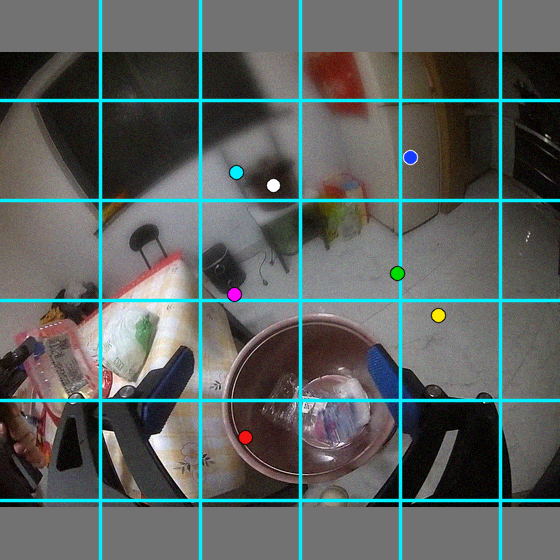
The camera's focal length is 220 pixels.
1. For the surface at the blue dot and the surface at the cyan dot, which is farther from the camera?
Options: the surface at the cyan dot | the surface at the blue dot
the surface at the cyan dot
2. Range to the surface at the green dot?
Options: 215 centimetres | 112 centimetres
112 centimetres
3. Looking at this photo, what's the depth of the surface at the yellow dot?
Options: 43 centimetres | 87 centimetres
87 centimetres
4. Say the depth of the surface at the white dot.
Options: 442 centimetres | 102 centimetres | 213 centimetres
102 centimetres
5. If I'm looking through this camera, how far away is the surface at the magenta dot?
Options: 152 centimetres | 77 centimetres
152 centimetres
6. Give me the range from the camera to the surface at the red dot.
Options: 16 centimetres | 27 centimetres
27 centimetres
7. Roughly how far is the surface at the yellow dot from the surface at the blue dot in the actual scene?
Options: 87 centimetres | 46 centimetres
87 centimetres
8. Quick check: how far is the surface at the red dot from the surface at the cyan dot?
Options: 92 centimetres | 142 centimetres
142 centimetres
